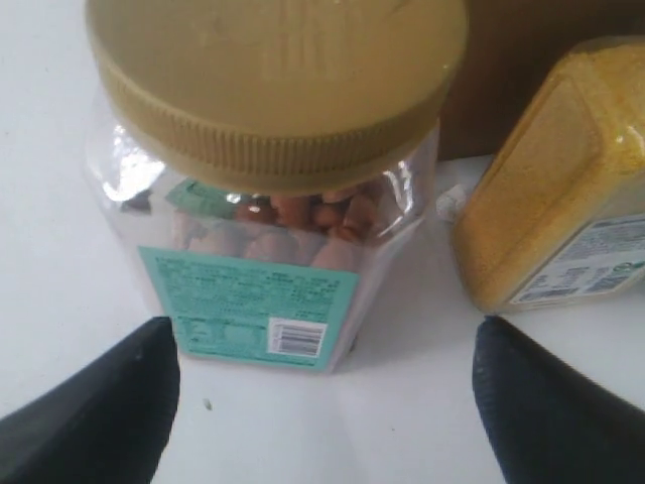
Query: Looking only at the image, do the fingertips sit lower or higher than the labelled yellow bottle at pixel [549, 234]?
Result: lower
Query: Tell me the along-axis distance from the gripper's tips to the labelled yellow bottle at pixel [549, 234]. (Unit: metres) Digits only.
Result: 0.075
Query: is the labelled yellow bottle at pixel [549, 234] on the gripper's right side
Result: yes
